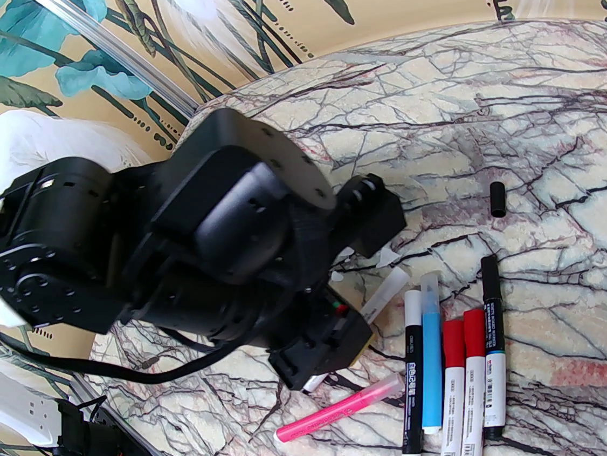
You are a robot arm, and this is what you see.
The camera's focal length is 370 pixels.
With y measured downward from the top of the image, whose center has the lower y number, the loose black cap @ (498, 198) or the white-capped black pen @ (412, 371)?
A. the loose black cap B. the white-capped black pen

A.

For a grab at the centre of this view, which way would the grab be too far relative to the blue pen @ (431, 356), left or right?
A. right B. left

B.

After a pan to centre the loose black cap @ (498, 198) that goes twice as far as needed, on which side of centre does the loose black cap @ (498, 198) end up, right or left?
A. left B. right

A.

